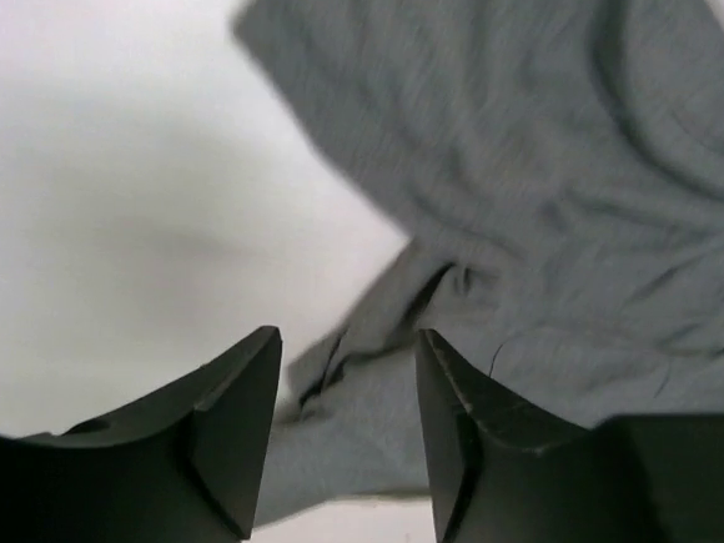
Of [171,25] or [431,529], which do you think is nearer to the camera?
[171,25]

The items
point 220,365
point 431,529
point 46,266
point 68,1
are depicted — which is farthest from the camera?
point 431,529

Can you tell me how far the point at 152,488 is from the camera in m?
0.063

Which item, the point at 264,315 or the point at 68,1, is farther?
the point at 264,315

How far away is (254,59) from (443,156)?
0.388 ft

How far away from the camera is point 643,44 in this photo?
0.959ft

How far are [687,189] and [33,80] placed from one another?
40.9cm

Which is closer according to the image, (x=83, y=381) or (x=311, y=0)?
(x=311, y=0)

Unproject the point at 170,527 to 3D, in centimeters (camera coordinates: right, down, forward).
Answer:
(-2.8, 3.7, 7.0)

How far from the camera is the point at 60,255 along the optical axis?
0.258m

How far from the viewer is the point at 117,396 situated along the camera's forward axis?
30.8 centimetres

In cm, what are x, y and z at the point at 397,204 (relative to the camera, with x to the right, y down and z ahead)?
(2.1, -4.0, 29.6)

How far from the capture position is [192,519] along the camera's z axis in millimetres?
78

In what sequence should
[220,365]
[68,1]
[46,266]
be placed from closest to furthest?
[220,365] → [68,1] → [46,266]

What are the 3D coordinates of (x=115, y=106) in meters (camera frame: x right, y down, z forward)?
(-0.117, -0.078, 0.233)

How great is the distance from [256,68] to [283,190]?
0.210 ft

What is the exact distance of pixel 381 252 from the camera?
1.015 feet

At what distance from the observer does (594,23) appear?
0.277 meters

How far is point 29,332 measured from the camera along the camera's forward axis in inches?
10.73

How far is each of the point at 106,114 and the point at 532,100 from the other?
230mm

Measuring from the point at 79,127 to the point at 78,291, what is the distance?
0.296ft

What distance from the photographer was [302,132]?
263 millimetres

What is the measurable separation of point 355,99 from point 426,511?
1.200ft
